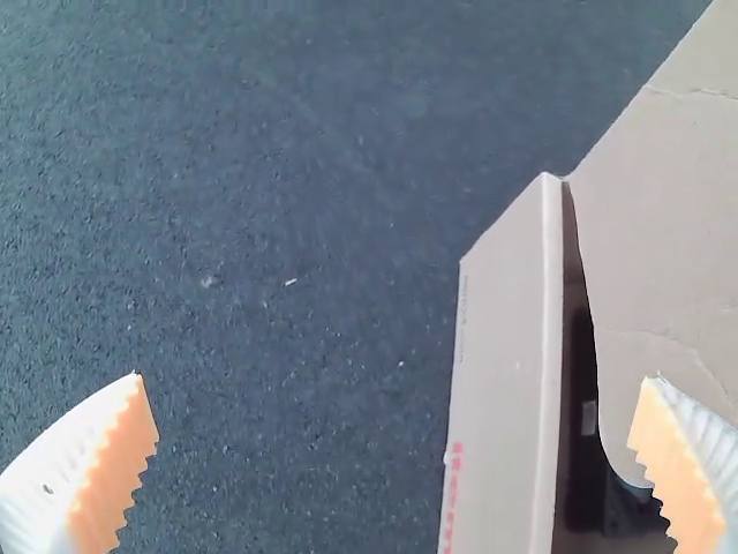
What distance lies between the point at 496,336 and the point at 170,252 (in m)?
0.127

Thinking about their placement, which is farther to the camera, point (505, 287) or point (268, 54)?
point (268, 54)

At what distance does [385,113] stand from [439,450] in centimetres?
14.1

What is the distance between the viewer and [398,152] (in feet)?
0.859

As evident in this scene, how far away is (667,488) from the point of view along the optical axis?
0.104m

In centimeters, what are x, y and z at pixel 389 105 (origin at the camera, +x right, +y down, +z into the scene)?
(-0.4, -7.9, 26.7)

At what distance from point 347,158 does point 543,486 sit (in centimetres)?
15.9

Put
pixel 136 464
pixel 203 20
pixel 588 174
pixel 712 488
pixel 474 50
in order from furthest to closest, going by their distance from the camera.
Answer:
pixel 474 50 > pixel 203 20 > pixel 588 174 > pixel 136 464 > pixel 712 488

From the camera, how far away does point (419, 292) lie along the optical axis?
24.8cm

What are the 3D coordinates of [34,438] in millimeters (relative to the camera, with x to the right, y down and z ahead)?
(-142, 58, 203)

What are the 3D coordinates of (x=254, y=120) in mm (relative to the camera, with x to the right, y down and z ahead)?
(-60, -70, 253)

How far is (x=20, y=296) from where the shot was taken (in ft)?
0.704

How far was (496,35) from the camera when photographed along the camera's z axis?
290 mm

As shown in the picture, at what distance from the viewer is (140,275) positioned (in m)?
0.228

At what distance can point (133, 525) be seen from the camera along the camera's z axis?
0.203 m

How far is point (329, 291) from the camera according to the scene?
0.790 feet

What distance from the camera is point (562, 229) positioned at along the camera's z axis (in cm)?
16.9

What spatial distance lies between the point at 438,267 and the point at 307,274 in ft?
0.170

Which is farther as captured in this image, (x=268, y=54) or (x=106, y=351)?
(x=268, y=54)

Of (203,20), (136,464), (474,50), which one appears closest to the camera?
(136,464)

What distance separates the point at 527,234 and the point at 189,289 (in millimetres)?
128

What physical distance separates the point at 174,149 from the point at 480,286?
135mm
